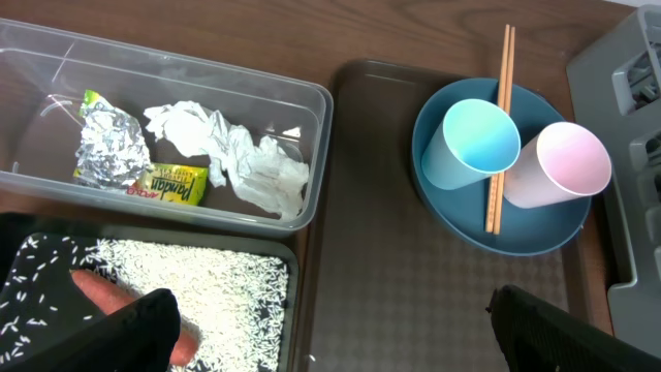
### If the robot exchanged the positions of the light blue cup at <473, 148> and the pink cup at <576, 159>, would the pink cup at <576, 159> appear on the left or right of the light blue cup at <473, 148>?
left

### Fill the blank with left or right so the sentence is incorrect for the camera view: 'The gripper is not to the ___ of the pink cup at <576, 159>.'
left

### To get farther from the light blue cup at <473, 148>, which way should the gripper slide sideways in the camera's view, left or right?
left

